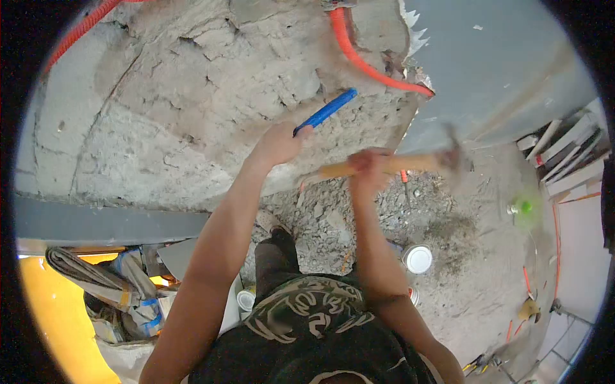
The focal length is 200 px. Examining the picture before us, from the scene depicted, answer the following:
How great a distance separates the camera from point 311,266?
142.1 centimetres

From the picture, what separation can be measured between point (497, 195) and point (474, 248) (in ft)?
1.799

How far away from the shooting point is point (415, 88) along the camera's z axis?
0.429 meters

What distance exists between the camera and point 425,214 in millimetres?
1263

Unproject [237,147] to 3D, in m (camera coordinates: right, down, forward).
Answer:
(-0.282, -0.199, 0.637)

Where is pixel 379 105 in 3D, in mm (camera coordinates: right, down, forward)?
(207, -324, 573)

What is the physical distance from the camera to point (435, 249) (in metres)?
1.257

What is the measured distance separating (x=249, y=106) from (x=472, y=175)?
164.0cm

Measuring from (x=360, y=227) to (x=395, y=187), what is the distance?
40.75 inches

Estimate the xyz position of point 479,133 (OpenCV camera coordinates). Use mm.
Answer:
(1265, -549, 1070)

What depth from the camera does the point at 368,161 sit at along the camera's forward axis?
366 millimetres

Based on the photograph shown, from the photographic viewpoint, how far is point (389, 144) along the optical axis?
928 millimetres

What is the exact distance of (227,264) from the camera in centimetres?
29.4

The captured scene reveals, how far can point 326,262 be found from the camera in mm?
1392

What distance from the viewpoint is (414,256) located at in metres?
1.094

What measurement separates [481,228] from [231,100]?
1811 millimetres
